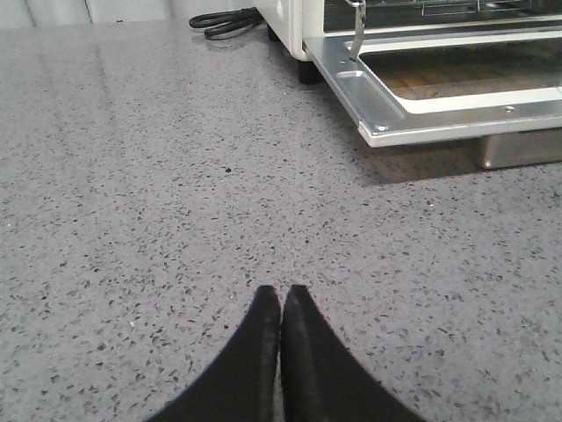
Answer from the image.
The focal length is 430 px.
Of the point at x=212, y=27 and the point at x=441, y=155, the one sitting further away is the point at x=212, y=27.
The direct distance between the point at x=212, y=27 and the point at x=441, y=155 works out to 345 mm.
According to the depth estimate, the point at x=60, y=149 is 291 mm from the camera.
